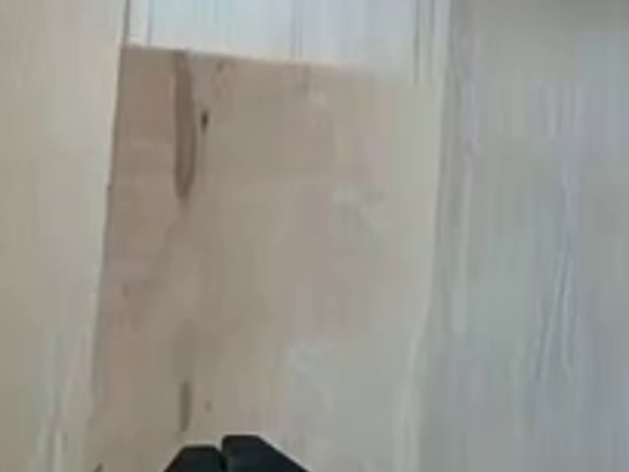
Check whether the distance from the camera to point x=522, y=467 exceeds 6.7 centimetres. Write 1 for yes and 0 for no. 1
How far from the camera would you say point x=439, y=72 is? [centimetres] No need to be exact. 14 centimetres
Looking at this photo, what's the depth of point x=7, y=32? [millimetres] 121 millimetres
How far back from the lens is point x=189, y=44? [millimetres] 128 millimetres
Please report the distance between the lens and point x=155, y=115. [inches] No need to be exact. 5 inches
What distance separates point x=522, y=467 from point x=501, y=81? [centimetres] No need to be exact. 5 centimetres
